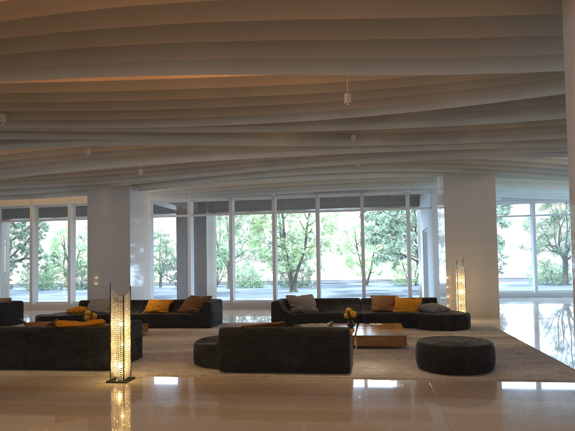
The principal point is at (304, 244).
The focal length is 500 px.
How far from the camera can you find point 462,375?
5965 millimetres

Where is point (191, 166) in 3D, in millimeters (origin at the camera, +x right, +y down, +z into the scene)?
(-2622, -1794, 11555)

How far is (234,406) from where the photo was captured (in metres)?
4.87

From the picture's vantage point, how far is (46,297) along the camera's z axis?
16.7 m

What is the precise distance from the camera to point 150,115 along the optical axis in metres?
7.42

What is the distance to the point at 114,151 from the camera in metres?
10.3

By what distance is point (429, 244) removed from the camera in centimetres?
1509

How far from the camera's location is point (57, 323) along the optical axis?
261 inches

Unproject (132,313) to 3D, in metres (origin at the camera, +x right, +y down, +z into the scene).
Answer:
(-3.84, 1.55, 11.09)

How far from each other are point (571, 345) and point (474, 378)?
3166 mm

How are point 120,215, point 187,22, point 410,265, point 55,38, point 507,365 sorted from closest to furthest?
point 187,22
point 55,38
point 507,365
point 120,215
point 410,265

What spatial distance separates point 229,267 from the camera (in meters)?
15.7

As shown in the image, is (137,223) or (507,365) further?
(137,223)

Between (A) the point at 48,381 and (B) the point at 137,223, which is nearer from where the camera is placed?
(A) the point at 48,381

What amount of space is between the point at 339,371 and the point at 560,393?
94.9 inches

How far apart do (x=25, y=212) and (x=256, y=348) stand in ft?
46.3

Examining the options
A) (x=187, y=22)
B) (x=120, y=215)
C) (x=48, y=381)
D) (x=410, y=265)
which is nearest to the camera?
(x=187, y=22)

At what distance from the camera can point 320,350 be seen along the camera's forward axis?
20.1 ft

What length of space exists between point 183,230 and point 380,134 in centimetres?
914

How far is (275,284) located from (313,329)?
9344mm

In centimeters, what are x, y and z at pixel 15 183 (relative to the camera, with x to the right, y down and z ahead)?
(-756, -160, 1302)

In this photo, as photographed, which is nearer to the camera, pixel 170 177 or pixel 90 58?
pixel 90 58

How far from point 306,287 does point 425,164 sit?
579 centimetres
